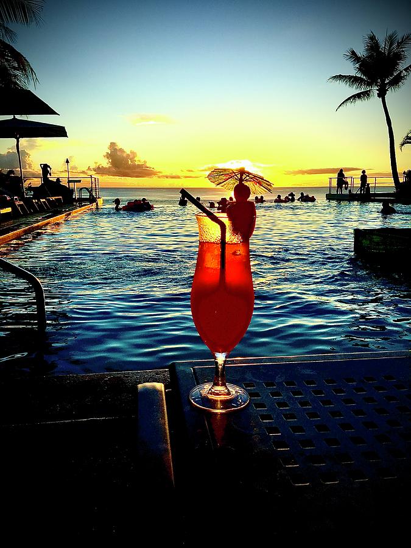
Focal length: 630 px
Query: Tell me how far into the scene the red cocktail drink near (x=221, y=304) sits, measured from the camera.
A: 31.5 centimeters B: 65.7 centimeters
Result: B
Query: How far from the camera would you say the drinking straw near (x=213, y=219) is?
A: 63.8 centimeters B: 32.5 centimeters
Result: A
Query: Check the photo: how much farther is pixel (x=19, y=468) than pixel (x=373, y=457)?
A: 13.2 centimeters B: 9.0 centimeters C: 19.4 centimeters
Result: B
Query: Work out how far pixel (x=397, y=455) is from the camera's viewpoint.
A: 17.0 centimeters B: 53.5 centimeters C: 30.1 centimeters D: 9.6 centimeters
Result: B
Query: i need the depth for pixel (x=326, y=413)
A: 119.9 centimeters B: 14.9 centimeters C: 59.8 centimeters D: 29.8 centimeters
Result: C
